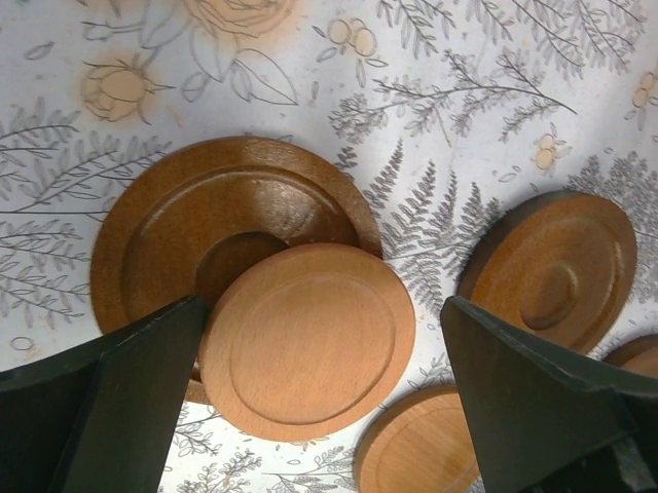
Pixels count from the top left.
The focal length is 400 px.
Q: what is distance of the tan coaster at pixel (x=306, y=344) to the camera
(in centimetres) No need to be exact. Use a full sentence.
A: In this image, the depth of the tan coaster at pixel (x=306, y=344) is roughly 16cm.
